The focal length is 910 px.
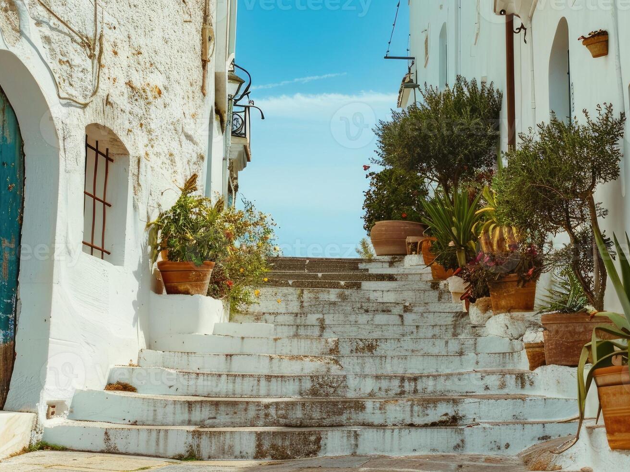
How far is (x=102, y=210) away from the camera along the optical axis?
663cm

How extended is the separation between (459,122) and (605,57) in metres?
4.45

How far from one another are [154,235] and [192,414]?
202cm

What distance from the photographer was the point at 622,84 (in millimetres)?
6364

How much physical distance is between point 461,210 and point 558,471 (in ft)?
15.6

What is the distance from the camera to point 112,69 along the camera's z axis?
6412 millimetres

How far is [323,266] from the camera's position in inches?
418

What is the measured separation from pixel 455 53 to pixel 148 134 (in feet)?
28.9

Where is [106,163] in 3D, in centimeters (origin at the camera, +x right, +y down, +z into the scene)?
(-153, -53, 668)

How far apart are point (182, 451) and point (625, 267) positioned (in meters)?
2.68

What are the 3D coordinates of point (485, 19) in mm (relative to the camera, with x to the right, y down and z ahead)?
(2234, -2844, 11922)

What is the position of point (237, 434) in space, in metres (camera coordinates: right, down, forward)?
(-0.44, 1.13, 5.18)

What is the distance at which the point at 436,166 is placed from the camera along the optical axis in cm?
1135

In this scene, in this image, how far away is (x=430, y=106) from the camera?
11.8 m

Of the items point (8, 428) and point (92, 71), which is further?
point (92, 71)

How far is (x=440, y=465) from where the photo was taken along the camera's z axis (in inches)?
185

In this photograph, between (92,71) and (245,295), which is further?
(245,295)

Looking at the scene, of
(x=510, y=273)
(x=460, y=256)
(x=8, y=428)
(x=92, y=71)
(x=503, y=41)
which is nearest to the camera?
(x=8, y=428)

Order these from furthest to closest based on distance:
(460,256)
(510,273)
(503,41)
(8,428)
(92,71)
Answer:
(503,41) → (460,256) → (510,273) → (92,71) → (8,428)

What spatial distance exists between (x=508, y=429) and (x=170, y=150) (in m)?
3.84

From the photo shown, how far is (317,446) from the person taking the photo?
5.19 meters

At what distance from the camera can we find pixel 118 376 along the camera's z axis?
6262 millimetres
